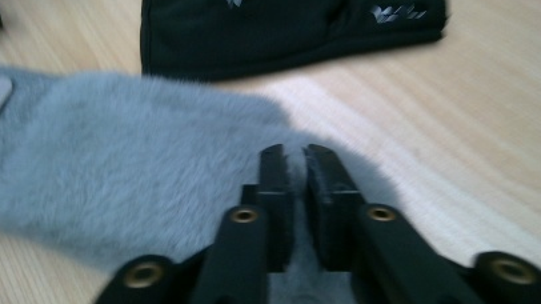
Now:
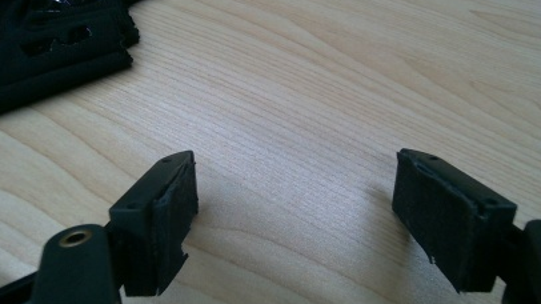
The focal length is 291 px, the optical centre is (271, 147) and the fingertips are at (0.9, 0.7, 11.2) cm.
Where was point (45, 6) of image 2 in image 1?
out of view
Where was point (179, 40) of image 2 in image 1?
[478, 24]
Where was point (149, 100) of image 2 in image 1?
[458, 71]
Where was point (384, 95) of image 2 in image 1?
out of view
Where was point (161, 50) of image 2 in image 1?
[464, 30]
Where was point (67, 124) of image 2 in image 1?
[394, 75]
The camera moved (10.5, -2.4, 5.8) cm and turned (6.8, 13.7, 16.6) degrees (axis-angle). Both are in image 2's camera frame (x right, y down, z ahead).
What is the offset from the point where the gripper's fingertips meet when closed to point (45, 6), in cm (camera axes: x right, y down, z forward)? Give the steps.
Same point in image 1: out of view, so can't triangulate
Depth by eye ~ 14.0 cm
Right of the camera ~ -11.0 cm
Down from the camera ~ -6.9 cm
Offset = (right, down, depth) - fingertips = (-11.0, -6.9, 14.0) - (0.9, 0.7, 11.2) = (-11.9, -7.6, 2.8) cm
Would the fingertips close on that exact spot? no
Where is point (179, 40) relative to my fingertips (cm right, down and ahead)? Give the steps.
Same point in image 1: (478, 24)
Lens distortion: small
Corrected for the turn = (478, 24) rotated by (-6.8, -13.7, -16.6) degrees = (350, 37)
Disparity in x = 350 - 179 = 171 px
Pixels from centre = 350 - 271 = 79 px
Depth = (focal length * move right - pixels from centre * move ahead) / disparity = (291 * 10.5 - 79 * 5.8) / 171 = (3055.5 - 458.2) / 171 = 2597.3 / 171 = 15.2 cm
Right of the camera = (x - centre x) * depth / focal length = (179 - 271) * 15.2 / 291 = -4.8 cm
Down from the camera = (y - centre y) * depth / focal length = (40 - 147) * 15.2 / 291 = -5.6 cm
Offset = (right, down, depth) - fingertips = (-4.8, -5.6, 15.2) - (0.9, 0.7, 11.2) = (-5.7, -6.3, 4.0) cm
Would the fingertips close on that exact spot? no
